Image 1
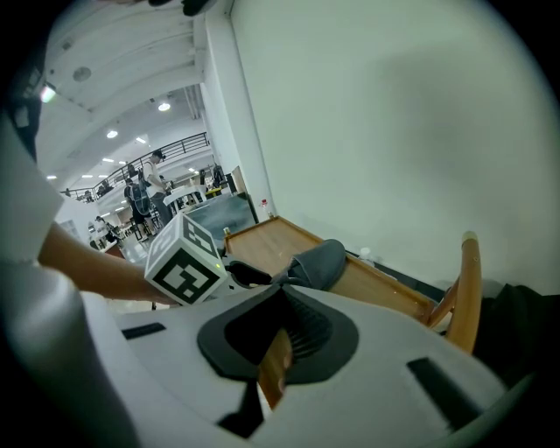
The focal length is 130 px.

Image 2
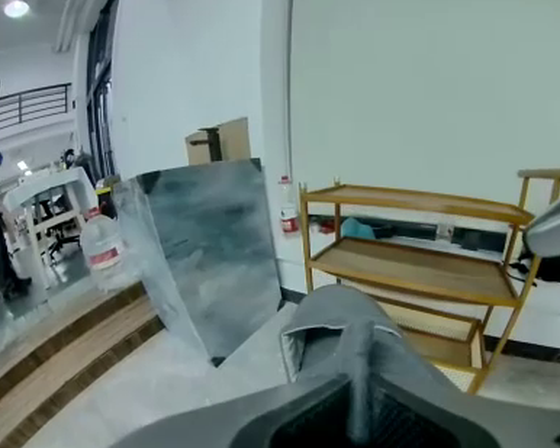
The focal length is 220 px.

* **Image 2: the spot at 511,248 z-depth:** 47.1 centimetres.
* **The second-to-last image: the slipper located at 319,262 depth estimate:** 28.2 centimetres.
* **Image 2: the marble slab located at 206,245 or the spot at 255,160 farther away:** The spot at 255,160.
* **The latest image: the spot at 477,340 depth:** 51.8 centimetres.
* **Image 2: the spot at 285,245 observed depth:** 118.0 centimetres.
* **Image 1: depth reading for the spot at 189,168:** 585.0 centimetres.
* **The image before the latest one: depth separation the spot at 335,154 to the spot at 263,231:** 16.3 centimetres.
